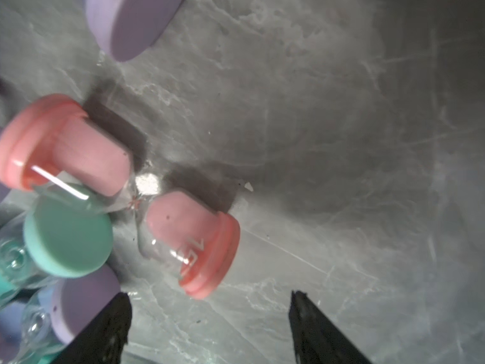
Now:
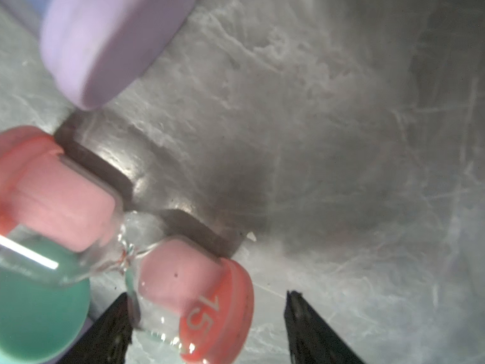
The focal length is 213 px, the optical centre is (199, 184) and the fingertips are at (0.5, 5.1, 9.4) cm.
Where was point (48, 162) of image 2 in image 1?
[77, 121]
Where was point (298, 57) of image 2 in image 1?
[275, 21]
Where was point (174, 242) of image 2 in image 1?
[174, 193]
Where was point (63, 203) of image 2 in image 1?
[88, 152]
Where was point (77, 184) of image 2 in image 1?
[98, 140]
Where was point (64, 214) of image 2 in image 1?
[89, 161]
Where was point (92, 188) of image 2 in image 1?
[109, 144]
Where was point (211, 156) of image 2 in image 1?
[210, 111]
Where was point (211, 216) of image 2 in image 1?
[212, 167]
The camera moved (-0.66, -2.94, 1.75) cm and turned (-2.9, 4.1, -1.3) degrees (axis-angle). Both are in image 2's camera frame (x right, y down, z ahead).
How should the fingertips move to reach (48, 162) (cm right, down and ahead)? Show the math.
Match in image 1: (77, 121)
Lens distortion: small, but non-square pixels can throw off triangulation
Depth ≈ 7.5 cm
Right of the camera = (x - centre x) * depth / focal length = (48 - 199) * 7.5 / 213 = -5.3 cm
Down from the camera = (y - centre y) * depth / focal length = (162 - 184) * 7.5 / 213 = -0.8 cm
From the fingertips = (right, down, depth) - fingertips = (-5.3, -0.8, 7.5) - (0.5, 5.1, 9.4) = (-5.8, -5.9, -1.9) cm
Is that point where the fingertips would close? no
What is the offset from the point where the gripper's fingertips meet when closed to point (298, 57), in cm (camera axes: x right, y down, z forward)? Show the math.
Match in image 1: (275, 21)
Lens distortion: small, but non-square pixels can throw off triangulation
Depth ≈ 7.7 cm
Right of the camera ≈ 3.6 cm
Down from the camera ≈ -4.3 cm
From the fingertips = (right, down, depth) - fingertips = (3.6, -4.3, 7.7) - (0.5, 5.1, 9.4) = (3.1, -9.4, -1.7) cm
Is that point where the fingertips would close? no
